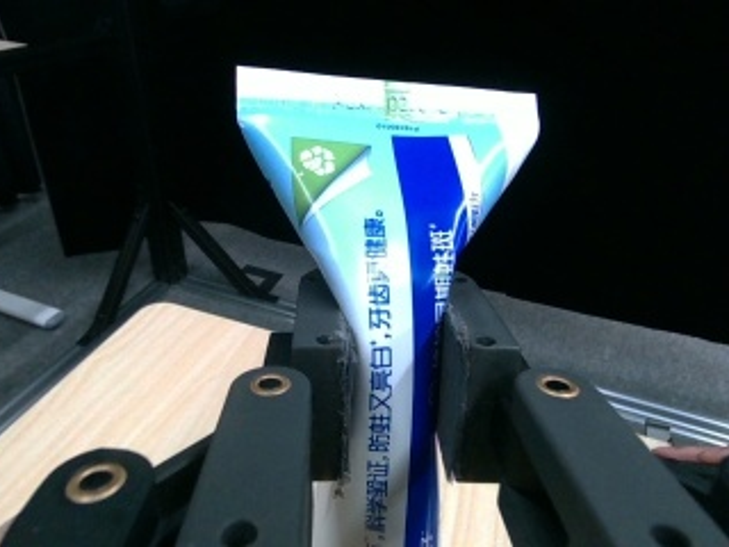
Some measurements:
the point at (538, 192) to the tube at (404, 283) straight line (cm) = 119.3
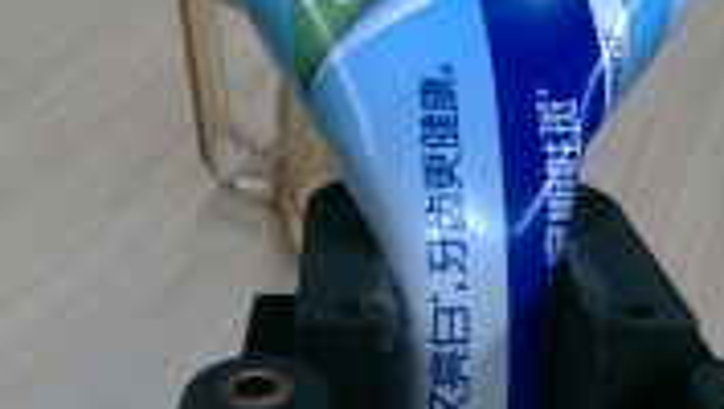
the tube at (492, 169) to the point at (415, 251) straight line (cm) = 1.1
